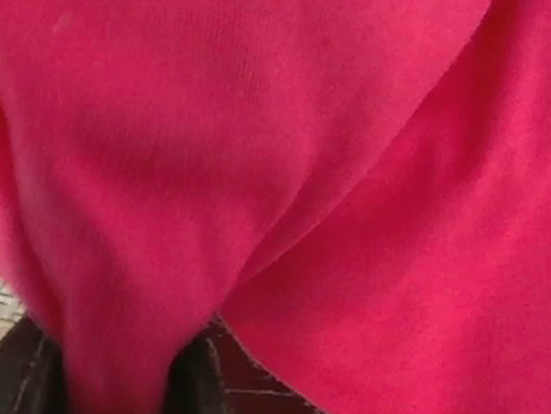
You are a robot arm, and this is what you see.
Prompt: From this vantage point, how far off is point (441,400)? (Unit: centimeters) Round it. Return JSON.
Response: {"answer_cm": 20}

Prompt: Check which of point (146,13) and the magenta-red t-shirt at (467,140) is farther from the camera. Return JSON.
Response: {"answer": "magenta-red t-shirt at (467,140)"}

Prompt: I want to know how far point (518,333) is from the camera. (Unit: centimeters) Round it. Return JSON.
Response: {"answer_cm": 20}

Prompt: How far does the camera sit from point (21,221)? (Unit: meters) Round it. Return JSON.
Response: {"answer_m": 0.11}

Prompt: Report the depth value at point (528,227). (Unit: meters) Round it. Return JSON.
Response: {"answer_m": 0.20}

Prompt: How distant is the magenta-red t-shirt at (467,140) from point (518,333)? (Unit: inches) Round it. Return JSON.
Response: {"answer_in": 2}

